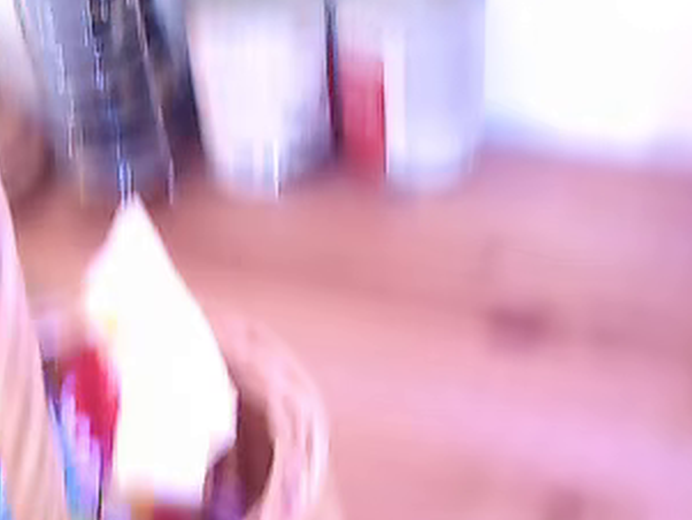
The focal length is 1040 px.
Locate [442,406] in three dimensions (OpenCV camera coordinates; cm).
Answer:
(5.0, 7.6, 53.9)

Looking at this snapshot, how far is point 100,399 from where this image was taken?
15.07 inches

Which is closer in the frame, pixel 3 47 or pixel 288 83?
pixel 288 83

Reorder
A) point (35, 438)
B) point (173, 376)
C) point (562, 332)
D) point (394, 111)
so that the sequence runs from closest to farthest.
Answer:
point (35, 438) < point (173, 376) < point (562, 332) < point (394, 111)

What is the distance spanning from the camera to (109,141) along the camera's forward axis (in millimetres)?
703

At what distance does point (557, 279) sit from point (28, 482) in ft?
1.420

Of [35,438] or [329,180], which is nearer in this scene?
[35,438]

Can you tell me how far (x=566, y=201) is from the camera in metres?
0.704

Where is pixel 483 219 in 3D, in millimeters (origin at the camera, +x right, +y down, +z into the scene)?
(89, -26, 690)

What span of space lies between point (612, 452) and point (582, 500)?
37 millimetres

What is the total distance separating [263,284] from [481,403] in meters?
0.169

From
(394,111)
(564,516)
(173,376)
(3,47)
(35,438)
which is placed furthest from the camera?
(3,47)

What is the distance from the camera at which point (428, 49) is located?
0.661 m

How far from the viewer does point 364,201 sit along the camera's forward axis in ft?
2.354

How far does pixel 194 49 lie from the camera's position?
69.6 centimetres

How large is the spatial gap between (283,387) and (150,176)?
1.234 feet

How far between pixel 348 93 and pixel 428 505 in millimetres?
315

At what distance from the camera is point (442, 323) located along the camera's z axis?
1.962ft

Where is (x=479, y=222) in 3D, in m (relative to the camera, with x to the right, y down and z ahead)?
(0.086, -0.024, 0.687)

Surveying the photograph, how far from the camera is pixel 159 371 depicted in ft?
1.228

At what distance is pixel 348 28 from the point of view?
2.219ft

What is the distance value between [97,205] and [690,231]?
0.392m

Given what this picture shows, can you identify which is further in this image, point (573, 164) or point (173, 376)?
point (573, 164)
